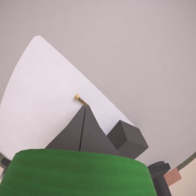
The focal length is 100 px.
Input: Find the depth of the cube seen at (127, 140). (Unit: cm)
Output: 11.8 cm
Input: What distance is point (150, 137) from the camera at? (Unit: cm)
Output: 18.4 cm
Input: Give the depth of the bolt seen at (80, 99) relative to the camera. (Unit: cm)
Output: 13.6 cm
